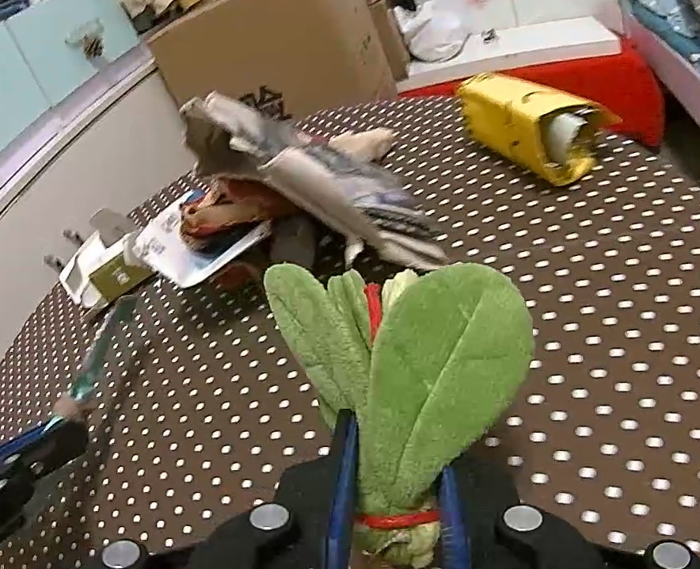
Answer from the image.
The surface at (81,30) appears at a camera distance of 35.9 inches.
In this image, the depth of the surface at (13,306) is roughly 26.7 inches.
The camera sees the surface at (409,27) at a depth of 51.9 inches.
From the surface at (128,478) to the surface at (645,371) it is 9.7 inches.
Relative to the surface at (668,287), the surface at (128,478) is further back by 1.6 inches.
